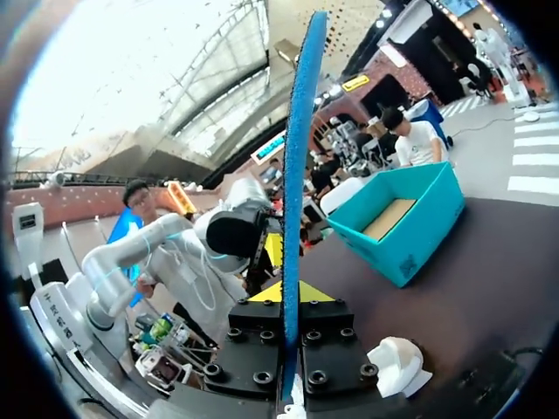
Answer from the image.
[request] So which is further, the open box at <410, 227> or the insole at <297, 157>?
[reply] I'd go with the open box.
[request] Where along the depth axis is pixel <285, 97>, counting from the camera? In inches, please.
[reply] It's roughly 230.5 in from the lens.
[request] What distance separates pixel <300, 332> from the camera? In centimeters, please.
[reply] I'd say 7.4 cm.
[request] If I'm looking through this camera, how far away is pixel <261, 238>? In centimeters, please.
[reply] About 26.8 cm from the camera.
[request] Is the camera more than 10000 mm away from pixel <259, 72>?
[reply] no
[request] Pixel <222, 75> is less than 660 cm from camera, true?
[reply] yes
